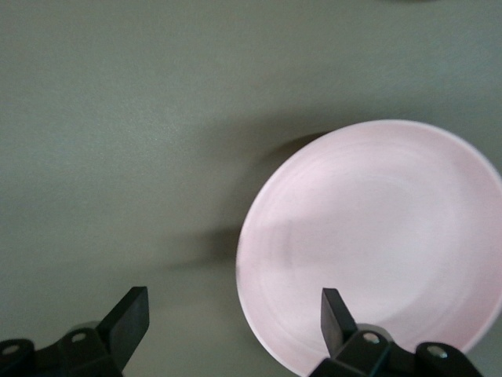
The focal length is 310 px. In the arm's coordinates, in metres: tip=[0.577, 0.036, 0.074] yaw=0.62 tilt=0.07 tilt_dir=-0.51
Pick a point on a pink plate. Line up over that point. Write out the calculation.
Pink plate: at (382, 212)
Going straight down, the gripper lands at: (236, 268)
Gap right in the image ≈ 0.111 m
Gap up in the image ≈ 0.034 m
Image right, in the arm's axes = (cos(yaw), sin(yaw)) = (cos(0.62), sin(0.62)) = (0.814, 0.581)
Image up, in the arm's axes = (-sin(yaw), cos(yaw)) = (-0.581, 0.814)
Move = gap right · image right + gap up · image up = 0.111 · (0.814, 0.581) + 0.034 · (-0.581, 0.814) = (0.071, 0.092) m
Goal = tip + move = (0.577, 0.036) + (0.071, 0.092) = (0.648, 0.128) m
Length of the move = √(0.071² + 0.092²) = 0.116 m
Lined up before the move (within 0.02 m)? 0.116 ≥ 0.02, so no
